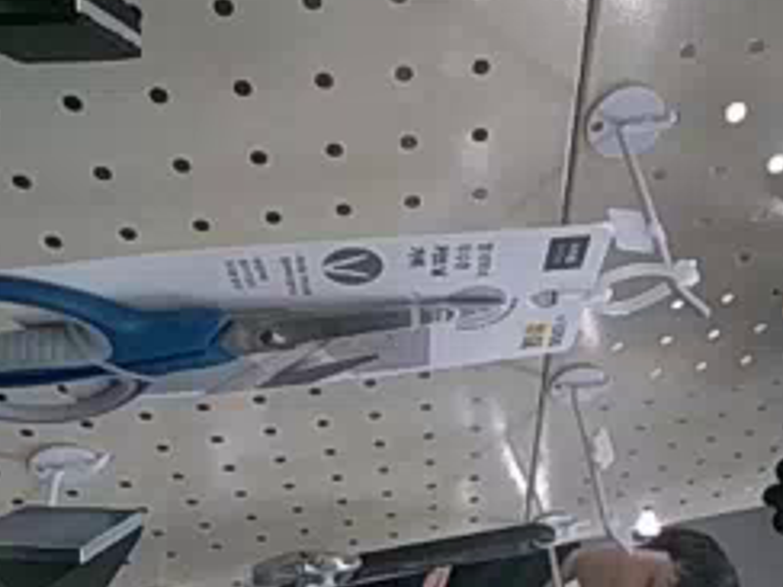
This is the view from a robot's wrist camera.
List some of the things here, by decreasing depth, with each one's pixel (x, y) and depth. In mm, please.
- white pegboard hook: [585, 380]; 405 mm
- white pegboard hook: [59, 466]; 366 mm
- white pegboard hook: [627, 123]; 284 mm

